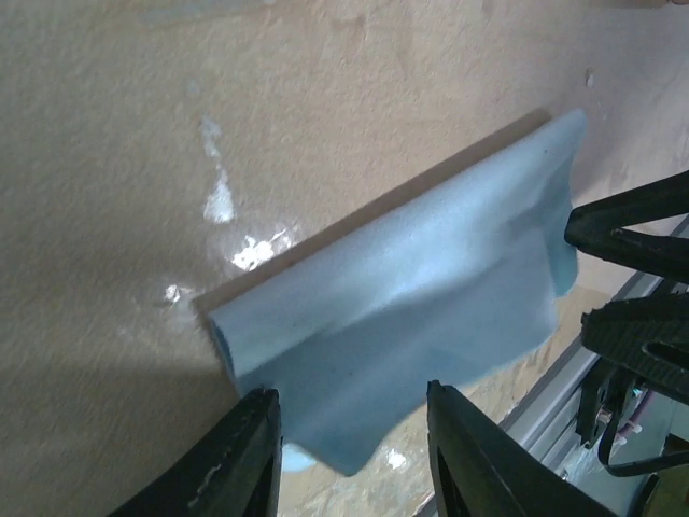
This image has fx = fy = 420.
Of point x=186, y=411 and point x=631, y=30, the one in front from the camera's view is point x=186, y=411.
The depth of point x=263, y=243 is 0.09 m.
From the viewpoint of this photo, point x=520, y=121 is 0.14 m away.
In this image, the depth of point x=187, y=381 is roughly 0.08 m.
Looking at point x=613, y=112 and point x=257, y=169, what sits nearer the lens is point x=257, y=169.
